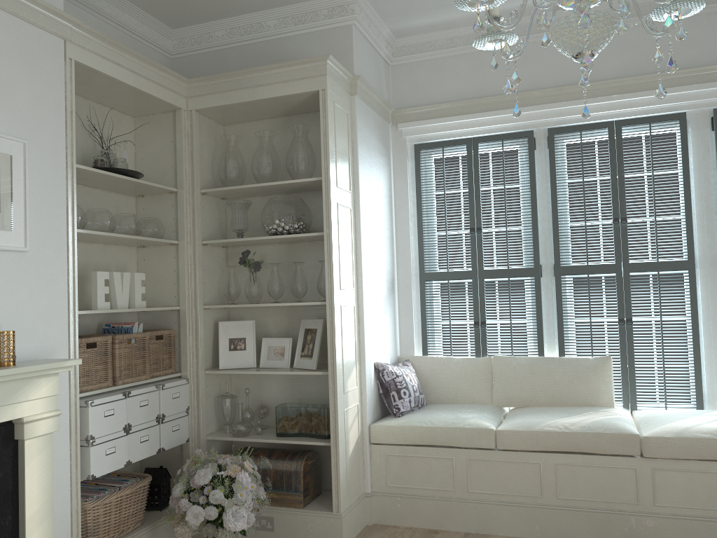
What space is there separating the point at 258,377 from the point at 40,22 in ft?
7.84

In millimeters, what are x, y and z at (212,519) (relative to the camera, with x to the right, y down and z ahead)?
(-732, 1256, 3115)

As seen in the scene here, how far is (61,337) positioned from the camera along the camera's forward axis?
2.91 meters

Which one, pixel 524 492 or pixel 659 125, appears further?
pixel 659 125

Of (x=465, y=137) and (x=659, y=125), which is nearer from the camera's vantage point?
(x=659, y=125)

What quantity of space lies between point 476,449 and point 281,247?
1761 millimetres

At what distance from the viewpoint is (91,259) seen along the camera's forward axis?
3.62m

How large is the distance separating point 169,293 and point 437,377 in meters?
1.92

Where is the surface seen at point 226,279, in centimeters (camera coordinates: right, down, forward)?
(-86, 7, 403)

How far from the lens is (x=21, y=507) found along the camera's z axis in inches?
98.7

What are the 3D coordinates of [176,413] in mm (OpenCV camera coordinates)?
(-1069, 847, 3638)

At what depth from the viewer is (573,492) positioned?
3494 mm

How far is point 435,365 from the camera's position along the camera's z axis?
444cm

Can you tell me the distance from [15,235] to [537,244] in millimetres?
3183

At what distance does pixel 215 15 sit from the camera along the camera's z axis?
4185mm

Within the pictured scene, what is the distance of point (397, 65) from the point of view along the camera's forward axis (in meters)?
4.73

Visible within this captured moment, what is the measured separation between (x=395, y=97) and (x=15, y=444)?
11.2 feet

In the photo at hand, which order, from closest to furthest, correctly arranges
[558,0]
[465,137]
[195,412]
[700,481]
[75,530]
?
1. [558,0]
2. [75,530]
3. [700,481]
4. [195,412]
5. [465,137]

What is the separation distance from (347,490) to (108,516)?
4.23 feet

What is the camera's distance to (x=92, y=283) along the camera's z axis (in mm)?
3336

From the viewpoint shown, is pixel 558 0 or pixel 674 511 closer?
pixel 558 0

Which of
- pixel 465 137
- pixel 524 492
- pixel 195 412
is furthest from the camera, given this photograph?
pixel 465 137

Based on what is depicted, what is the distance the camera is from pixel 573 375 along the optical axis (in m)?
4.09
